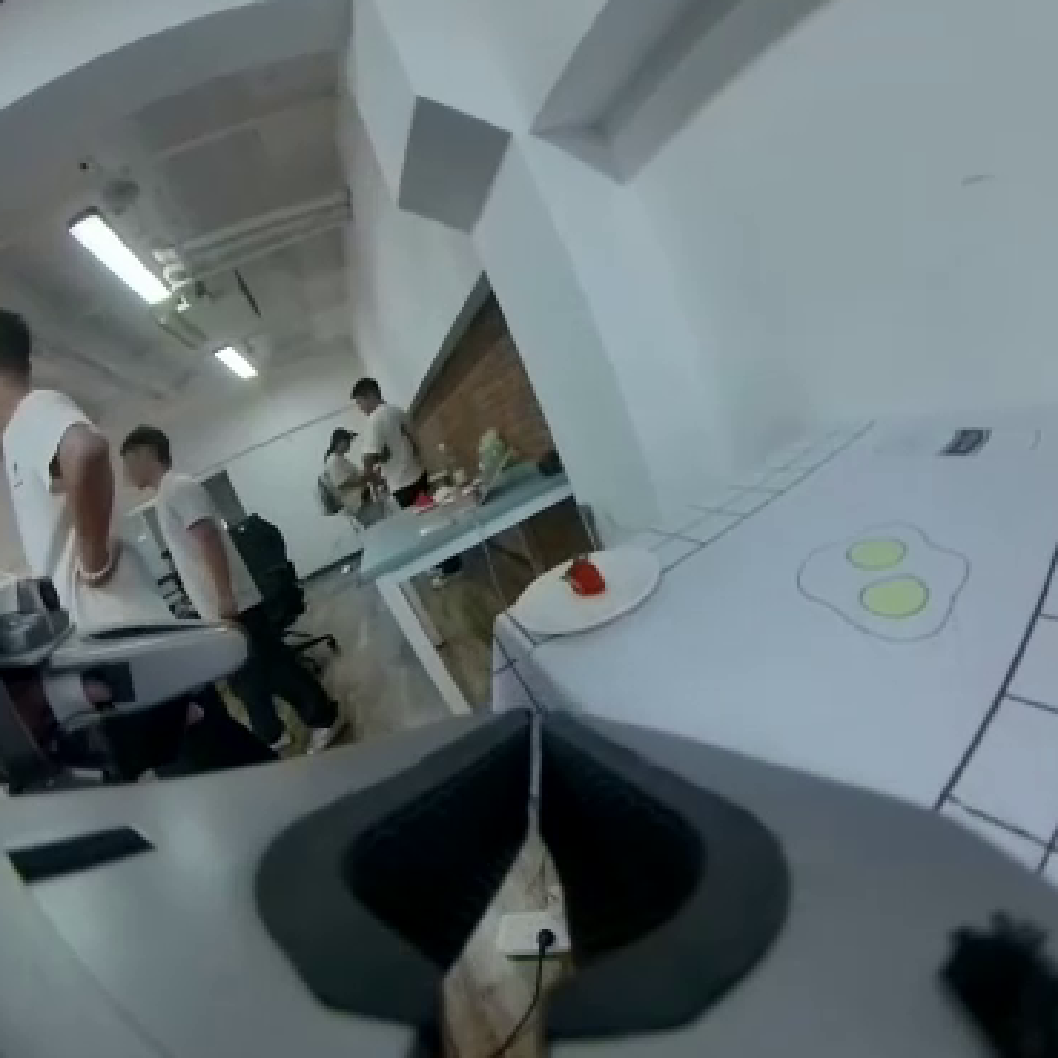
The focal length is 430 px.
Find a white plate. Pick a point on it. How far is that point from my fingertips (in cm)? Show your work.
Where the fingertips would meet: pixel (512, 697), depth ~ 10.7 cm
White plate: pixel (551, 612), depth ~ 40.8 cm
Ahead = object depth - fingertip depth = 40.8 - 10.7 = 30.1 cm
Right of the fingertips ~ 2.0 cm
Down from the fingertips ~ 6.0 cm
Distance = sqrt(ahead**2 + right**2 + down**2) = sqrt(30.1**2 + 2.0**2 + 6.0**2) = 30.8 cm
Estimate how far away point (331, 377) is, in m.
5.188
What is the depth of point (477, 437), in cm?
259.5
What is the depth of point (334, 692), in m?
2.188
